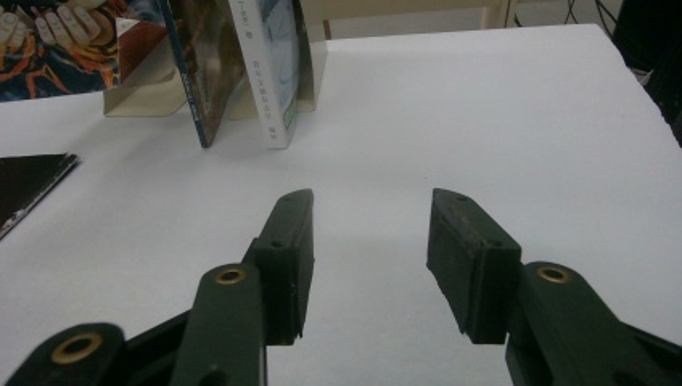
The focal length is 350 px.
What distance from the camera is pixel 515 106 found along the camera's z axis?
27.5 cm

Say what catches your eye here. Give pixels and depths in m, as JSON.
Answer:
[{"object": "standing books", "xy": [266, 73], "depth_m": 0.234}]

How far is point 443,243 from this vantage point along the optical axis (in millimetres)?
89

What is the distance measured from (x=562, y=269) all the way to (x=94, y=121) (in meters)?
0.43

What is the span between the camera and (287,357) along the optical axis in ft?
0.52

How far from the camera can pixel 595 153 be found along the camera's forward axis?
225mm

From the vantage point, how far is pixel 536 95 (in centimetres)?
28.2

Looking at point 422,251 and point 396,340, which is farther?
point 422,251

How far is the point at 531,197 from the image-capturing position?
207mm

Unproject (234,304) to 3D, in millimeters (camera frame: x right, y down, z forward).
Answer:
(-19, 20, 62)

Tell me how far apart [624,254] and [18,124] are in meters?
0.55

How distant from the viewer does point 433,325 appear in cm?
16.0

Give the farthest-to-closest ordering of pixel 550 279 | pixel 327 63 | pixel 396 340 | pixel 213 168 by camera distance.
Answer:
pixel 327 63
pixel 213 168
pixel 396 340
pixel 550 279

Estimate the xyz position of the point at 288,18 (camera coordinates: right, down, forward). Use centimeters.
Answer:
(-4.0, -13.3, 26.5)

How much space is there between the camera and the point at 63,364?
50mm

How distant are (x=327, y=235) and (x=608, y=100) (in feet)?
0.78

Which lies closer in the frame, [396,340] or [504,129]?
[396,340]

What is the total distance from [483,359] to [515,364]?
0.294 ft
